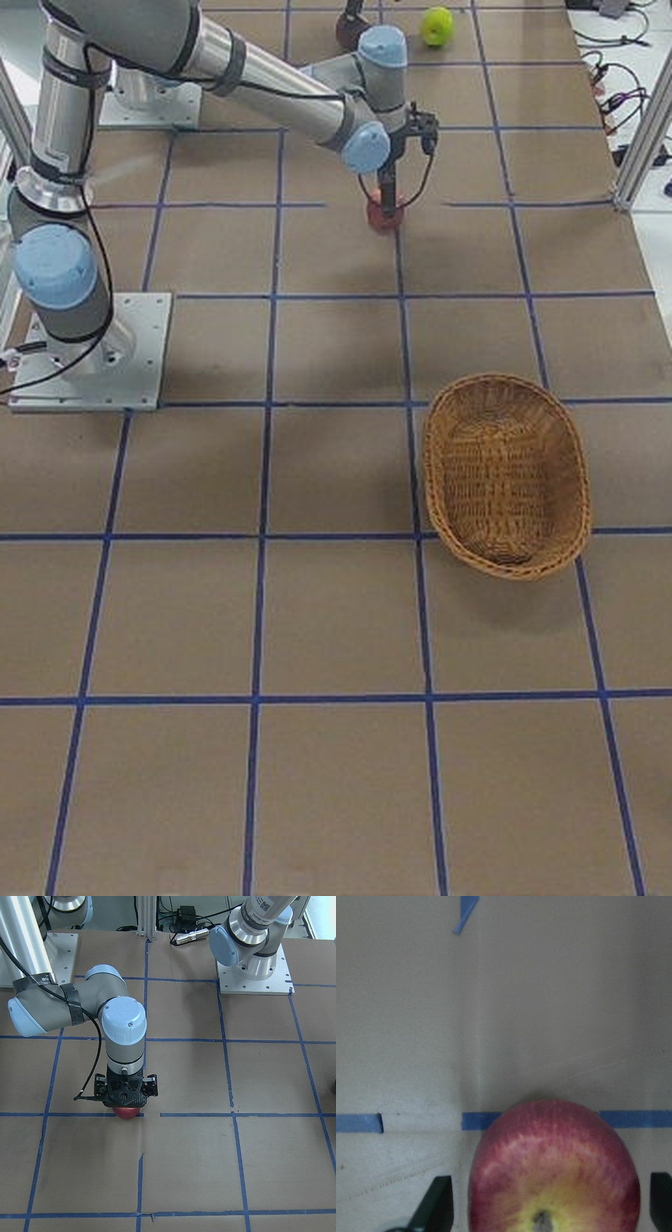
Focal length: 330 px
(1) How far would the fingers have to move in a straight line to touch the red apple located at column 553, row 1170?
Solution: around 0.050 m
